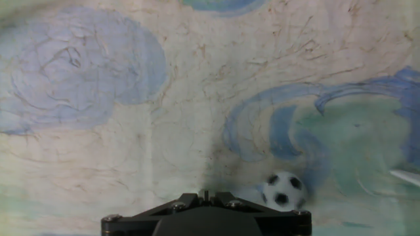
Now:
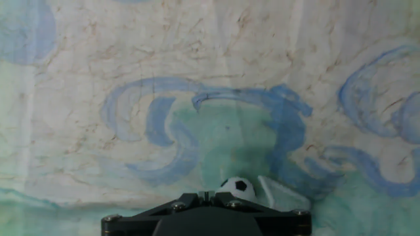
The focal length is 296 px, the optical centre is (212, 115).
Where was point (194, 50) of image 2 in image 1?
[308, 51]
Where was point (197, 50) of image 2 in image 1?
[311, 49]
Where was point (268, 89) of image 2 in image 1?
[392, 75]
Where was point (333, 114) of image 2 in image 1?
out of view
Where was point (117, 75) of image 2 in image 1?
[233, 94]
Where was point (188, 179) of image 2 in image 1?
[324, 188]
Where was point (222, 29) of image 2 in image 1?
[334, 23]
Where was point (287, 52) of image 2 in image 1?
[405, 32]
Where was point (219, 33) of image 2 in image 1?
[331, 27]
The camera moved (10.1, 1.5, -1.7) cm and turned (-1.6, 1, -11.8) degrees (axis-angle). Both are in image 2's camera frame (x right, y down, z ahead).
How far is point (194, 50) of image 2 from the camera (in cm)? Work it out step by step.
Match in image 1: (308, 51)
Lens distortion: small
Without the rotation = (308, 51) rotated by (1.6, -1, 11.8) degrees = (315, 63)
Disparity in x = 315 - 194 = 121 px
Pixels from centre = 315 - 212 = 103 px
Depth = (focal length * move right - pixels from centre * move ahead) / disparity = (296 * 10.1 - 103 * (-1.7)) / 121 = (2989.6 - (-175.1)) / 121 = 3164.7 / 121 = 26.2 cm
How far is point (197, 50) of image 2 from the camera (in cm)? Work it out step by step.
Match in image 1: (311, 49)
Lens distortion: small
Without the rotation = (311, 49) rotated by (1.6, -1, 11.8) degrees = (318, 62)
Disparity in x = 318 - 197 = 121 px
Pixels from centre = 318 - 212 = 106 px
Depth = (focal length * move right - pixels from centre * move ahead) / disparity = (296 * 10.1 - 106 * (-1.7)) / 121 = (2989.6 - (-180.2)) / 121 = 3169.8 / 121 = 26.2 cm
